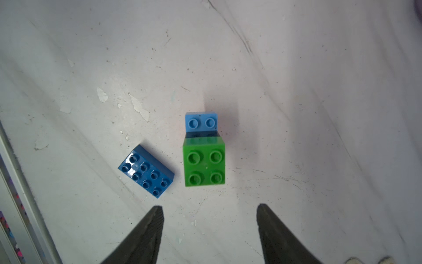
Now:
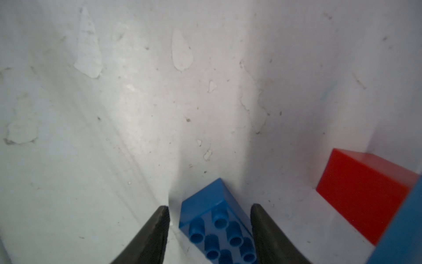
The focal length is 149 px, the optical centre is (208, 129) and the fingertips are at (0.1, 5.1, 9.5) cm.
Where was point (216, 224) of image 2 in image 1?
[131, 161]
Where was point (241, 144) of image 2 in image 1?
[141, 128]
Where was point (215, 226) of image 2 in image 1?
[131, 162]
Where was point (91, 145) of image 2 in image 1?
[72, 143]
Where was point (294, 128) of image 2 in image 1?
[164, 115]
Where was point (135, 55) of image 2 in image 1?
[83, 100]
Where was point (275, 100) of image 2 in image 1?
[150, 105]
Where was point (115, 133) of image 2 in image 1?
[82, 135]
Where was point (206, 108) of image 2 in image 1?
[119, 115]
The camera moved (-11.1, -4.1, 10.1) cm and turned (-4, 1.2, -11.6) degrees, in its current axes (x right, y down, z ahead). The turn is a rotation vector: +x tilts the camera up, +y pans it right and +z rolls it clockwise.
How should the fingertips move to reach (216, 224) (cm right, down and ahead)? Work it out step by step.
In image 1: (131, 161)
Lens distortion: small
With the camera's turn undone = (131, 161) rotated by (4, -1.2, 11.6) degrees = (124, 134)
Shift in x = 124 - 216 = -92 px
Pixels from centre = 124 - 208 = -84 px
Depth = (focal length * move right - pixels from centre * move ahead) / shift = (149 * (-11.1) - (-84) * 10.1) / (-92) = (-1653.9 - (-848.4)) / (-92) = -805.5 / (-92) = 8.8 cm
Right of the camera ~ 0.5 cm
Down from the camera ~ 5.2 cm
From the fingertips = (right, down, depth) - fingertips = (0.5, 5.2, 8.8) - (0.1, 5.1, 9.5) = (0.4, 0.1, -0.7) cm
Would closing now pinch that exact spot? yes
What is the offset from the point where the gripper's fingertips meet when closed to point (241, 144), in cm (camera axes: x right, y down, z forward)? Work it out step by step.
In image 1: (141, 128)
Lens distortion: small
With the camera's turn undone = (141, 128) rotated by (4, -1.2, 11.6) degrees = (139, 104)
Shift in x = 139 - 241 = -102 px
Pixels from centre = 139 - 208 = -69 px
Depth = (focal length * move right - pixels from centre * move ahead) / shift = (149 * (-11.1) - (-69) * 10.1) / (-102) = (-1653.9 - (-696.9)) / (-102) = -957 / (-102) = 9.4 cm
Right of the camera = (x - centre x) * depth / focal length = (241 - 208) * 9.4 / 149 = 2.1 cm
Down from the camera = (y - centre y) * depth / focal length = (144 - 129) * 9.4 / 149 = 0.9 cm
From the fingertips = (right, down, depth) - fingertips = (2.1, 0.9, 9.4) - (0.1, 5.1, 9.5) = (2.0, -4.2, -0.1) cm
Would closing now pinch that exact spot? no
